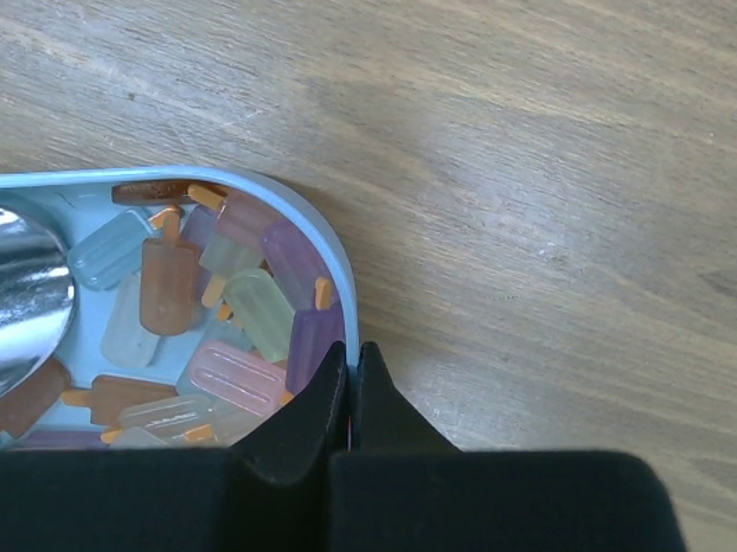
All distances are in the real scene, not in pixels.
As the crow flies, pixel (14, 139) to pixel (498, 269) is 0.146m.
In this image, the depth of pixel (693, 203) is roughly 0.161m.
Pixel (14, 139) has a depth from the camera of 0.157m.
Pixel (658, 449) is at a depth of 0.178m.
From where the picture was taken, pixel (498, 269) is about 0.165m away.
The distance from the camera to pixel (92, 114) is 0.156m.
In camera coordinates, pixel (716, 43) has a depth of 0.151m.
In the real scene, pixel (658, 449) and pixel (693, 203) are separated by 0.081m, point to point.
